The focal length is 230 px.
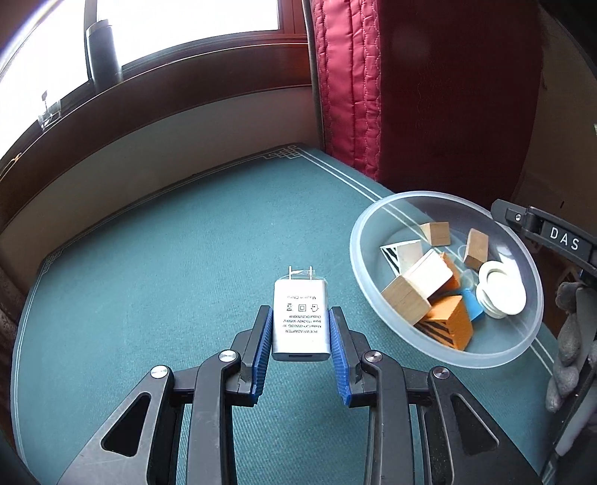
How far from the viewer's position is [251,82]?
375 millimetres

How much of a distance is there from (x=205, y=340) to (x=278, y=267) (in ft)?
0.343

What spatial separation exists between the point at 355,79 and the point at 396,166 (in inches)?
6.24

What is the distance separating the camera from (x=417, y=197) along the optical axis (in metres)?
0.260

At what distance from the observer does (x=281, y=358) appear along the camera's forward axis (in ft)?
0.358

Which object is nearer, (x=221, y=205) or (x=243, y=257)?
(x=243, y=257)

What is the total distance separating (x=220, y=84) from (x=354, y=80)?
0.864 ft

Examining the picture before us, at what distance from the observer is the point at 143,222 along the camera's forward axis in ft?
1.114

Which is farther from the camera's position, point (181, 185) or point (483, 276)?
point (181, 185)

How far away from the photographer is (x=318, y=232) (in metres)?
0.272

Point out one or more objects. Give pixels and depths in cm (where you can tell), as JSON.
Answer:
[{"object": "white power adapter", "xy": [301, 321], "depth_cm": 11.1}, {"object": "single dark flask", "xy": [102, 52]}, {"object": "green table", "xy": [168, 261], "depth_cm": 26.0}]

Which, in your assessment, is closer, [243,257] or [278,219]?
[243,257]

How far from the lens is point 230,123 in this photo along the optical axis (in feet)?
1.373

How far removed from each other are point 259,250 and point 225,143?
12.67 inches

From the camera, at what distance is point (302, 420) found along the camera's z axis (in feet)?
0.427

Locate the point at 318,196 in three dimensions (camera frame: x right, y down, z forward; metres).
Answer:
(0.028, -0.082, 0.330)

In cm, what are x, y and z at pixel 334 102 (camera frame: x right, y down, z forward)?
(6.4, -27.2, 35.0)

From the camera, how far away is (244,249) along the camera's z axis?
0.262m
